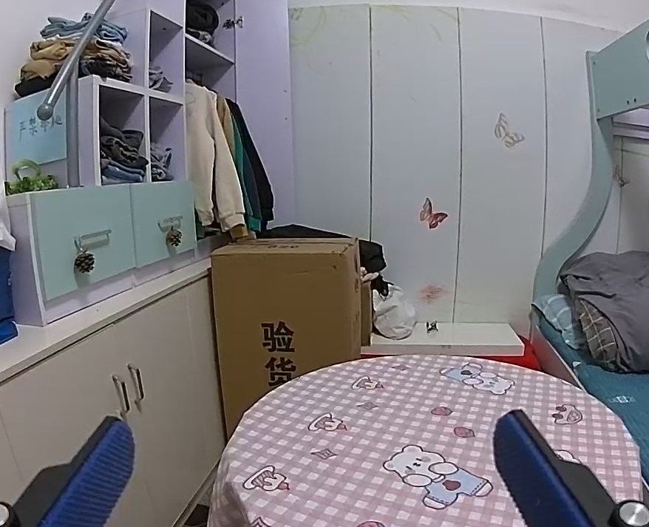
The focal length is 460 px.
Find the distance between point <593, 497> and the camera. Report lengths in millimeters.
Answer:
Roughly 70 mm.
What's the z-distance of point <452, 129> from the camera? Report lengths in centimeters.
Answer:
Roughly 188.9 cm.
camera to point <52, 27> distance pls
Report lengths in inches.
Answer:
Roughly 41.3 in.
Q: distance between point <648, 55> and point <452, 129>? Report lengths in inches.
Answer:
Roughly 36.9 in.
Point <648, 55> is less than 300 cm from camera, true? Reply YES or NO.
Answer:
YES.
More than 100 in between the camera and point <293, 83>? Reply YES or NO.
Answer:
NO.
